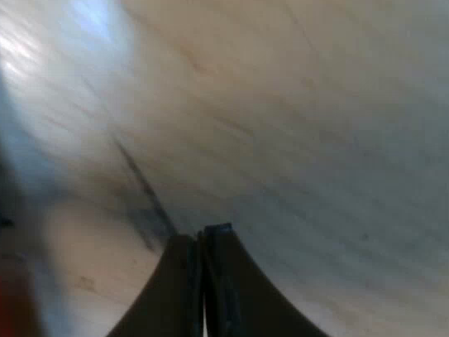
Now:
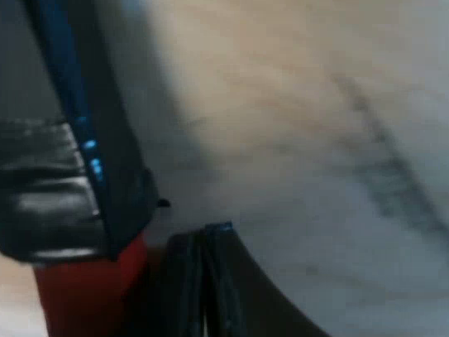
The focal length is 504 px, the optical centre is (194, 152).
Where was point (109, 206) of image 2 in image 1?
moved
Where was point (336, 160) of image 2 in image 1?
[114, 204]
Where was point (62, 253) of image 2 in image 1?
out of view
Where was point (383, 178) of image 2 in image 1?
[148, 220]
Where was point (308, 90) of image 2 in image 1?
[92, 151]
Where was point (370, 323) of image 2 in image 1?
hidden
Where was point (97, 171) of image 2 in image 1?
moved
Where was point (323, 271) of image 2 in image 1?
[103, 288]
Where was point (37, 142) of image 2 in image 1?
out of view
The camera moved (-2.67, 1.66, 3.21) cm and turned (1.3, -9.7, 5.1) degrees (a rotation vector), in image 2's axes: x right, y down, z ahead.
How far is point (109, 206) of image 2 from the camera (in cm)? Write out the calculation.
In image 1: it moved, so can't triangulate
Depth by eye ≈ 8.5 cm
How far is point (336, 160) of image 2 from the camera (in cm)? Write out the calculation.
In image 1: (114, 204)
Lens distortion: small
Without the rotation = (114, 204) rotated by (-1.3, 9.7, -5.1) degrees = (205, 218)
Disparity in x = 205 − 336 = -131 px
Pixels from centre = 205 − 194 = 11 px
Depth = (focal length × move right − pixels from centre × move ahead) ÷ disparity = (504 × (-2.67) − 11 × 3.21) ÷ (-131) = (-1345.68 − 35.31) ÷ (-131) = -1380.99 ÷ (-131) = 10.5 cm
